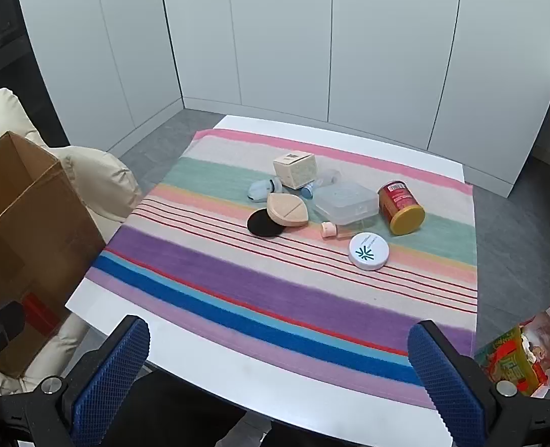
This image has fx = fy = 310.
Prompt: what's the real distance the white round compact at pixel (369,251) to the tan teardrop case at pixel (285,209)
Roughly is fine. Reply in plain English.
Response: Around 133 mm, point to point.

Prompt: So how far away from us is the gold lid at pixel (407,222) in this picture? Roughly is fine. Reply in plain English.
Response: About 416 mm from the camera.

Prompt: Measure the beige carton at pixel (295,167) to the small pink-capped bottle at pixel (334,228), straight line. Roughly is fine. Reply in plain English.
Response: That's roughly 115 mm.

Prompt: Estimate depth: the black disc at pixel (264,222). Roughly is fine. Reply in plain English.
Response: About 455 mm from the camera.

